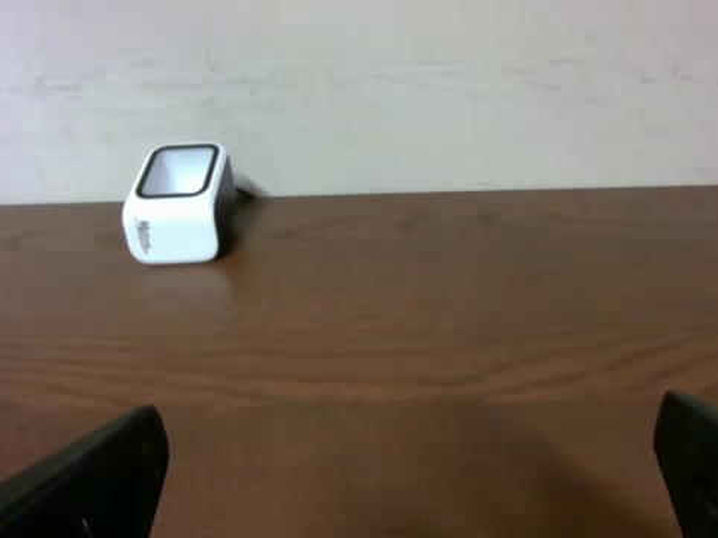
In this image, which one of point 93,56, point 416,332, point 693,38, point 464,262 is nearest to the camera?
point 416,332

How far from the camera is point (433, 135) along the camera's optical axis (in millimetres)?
569

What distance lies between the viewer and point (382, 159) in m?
0.588

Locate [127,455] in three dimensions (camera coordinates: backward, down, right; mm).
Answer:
(-84, 31, -38)

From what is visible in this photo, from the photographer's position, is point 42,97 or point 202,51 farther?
point 42,97

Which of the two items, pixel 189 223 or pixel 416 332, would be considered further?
pixel 189 223

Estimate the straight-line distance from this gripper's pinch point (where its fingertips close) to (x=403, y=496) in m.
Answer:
0.186

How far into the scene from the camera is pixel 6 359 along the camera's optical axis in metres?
0.391

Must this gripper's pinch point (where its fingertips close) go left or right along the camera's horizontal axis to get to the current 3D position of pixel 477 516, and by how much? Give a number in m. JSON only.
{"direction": "right", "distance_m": 0.053}

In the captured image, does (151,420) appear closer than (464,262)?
Yes

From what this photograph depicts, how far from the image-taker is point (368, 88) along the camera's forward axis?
0.548 m

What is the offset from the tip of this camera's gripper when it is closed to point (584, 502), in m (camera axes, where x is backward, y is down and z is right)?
(-0.149, 0.088, 0.110)

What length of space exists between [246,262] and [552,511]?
0.350m

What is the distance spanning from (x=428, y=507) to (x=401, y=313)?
17.0 centimetres

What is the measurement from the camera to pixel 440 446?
0.929 ft

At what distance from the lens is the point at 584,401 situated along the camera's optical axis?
300 mm

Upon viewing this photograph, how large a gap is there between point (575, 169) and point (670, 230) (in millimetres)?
141

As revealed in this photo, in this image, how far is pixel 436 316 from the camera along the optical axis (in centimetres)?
38.9

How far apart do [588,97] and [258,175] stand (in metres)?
0.403

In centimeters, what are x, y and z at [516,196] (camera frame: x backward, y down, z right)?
(-57.5, -8.8, 19.2)

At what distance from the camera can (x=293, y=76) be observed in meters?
0.549

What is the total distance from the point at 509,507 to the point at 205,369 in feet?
0.740

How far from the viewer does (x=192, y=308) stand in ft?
1.401

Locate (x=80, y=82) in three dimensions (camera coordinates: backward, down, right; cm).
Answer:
(-57.3, -21.1, -31.4)

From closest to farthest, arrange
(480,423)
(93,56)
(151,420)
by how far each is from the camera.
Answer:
(151,420), (480,423), (93,56)

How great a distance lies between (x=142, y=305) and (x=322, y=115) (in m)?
0.286

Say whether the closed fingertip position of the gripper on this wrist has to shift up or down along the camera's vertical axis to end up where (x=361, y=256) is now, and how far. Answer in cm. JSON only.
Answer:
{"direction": "up", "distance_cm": 4.7}
